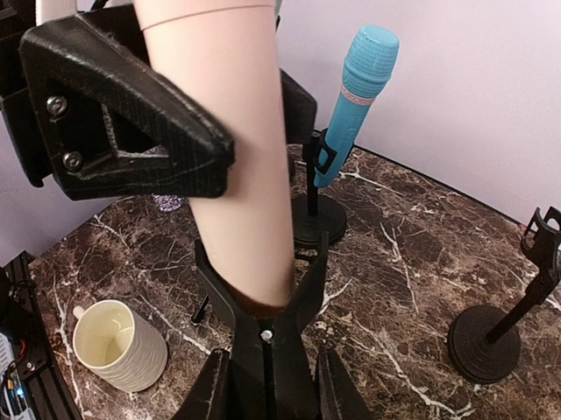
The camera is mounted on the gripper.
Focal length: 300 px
**Nudging the blue microphone @ (371,57) sideways with fingers on its left side in the camera's view: away from the gripper or toward the gripper?**
away from the gripper

**To widen the gap between the blue microphone @ (371,57) and the cream microphone @ (213,47) by moving only the blue microphone @ (371,57), should it be shoved left or right in the image?**
right

**Someone ordered these by distance from the lens, farthest first: the blue microphone @ (371,57), then the cream microphone @ (213,47). Is that wrong or correct?**
correct

**First claim: the cream microphone @ (213,47) is not nearer the camera than the blue microphone @ (371,57). Second claim: the blue microphone @ (371,57) is not nearer the camera than the cream microphone @ (213,47). Which is accurate, the first claim or the second claim?**
the second claim

